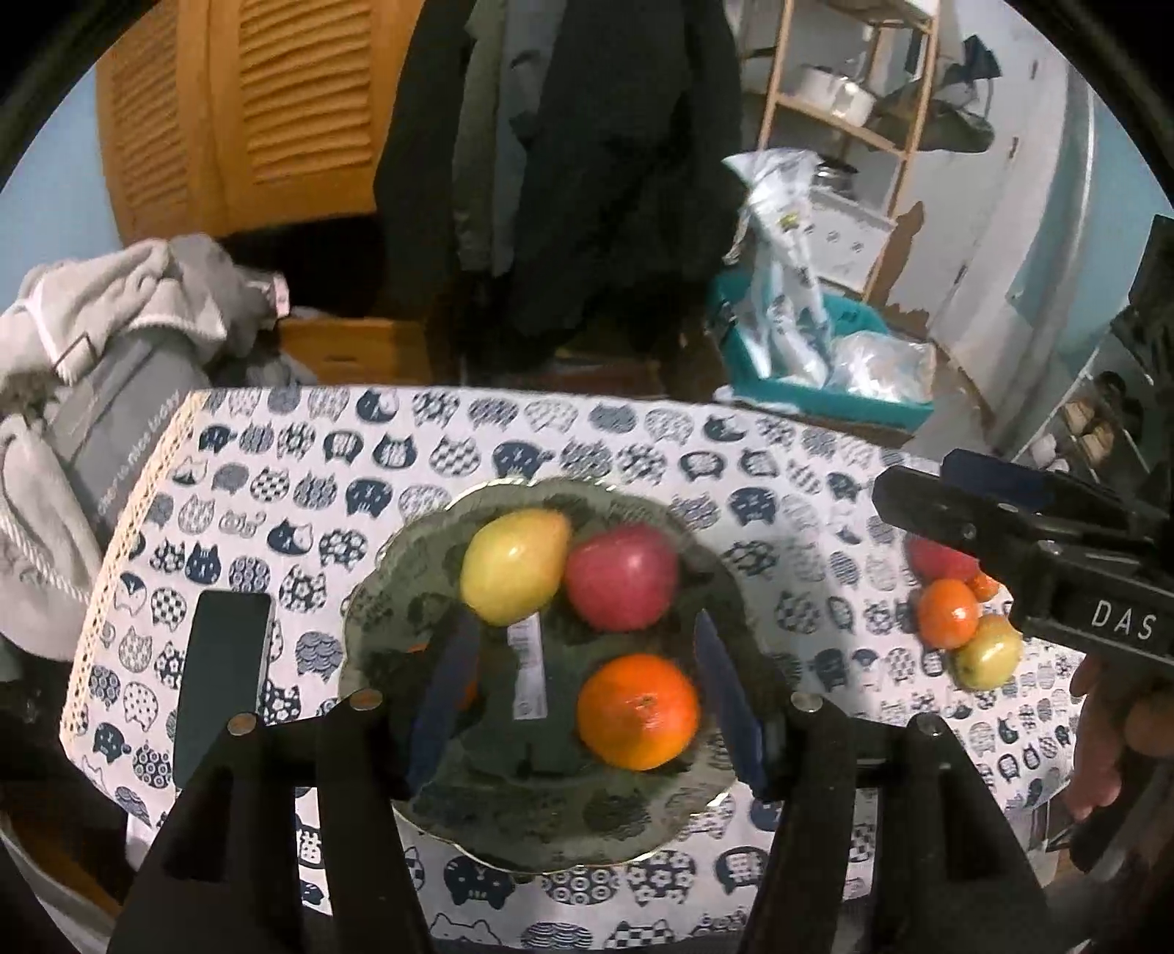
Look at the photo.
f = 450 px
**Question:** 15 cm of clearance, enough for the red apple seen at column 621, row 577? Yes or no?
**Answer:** yes

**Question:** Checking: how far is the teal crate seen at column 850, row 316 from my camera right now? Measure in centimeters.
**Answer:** 67.9 cm

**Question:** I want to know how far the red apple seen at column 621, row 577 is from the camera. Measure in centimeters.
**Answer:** 24.7 cm

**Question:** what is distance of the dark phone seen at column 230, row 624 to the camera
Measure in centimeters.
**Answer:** 24.3 cm

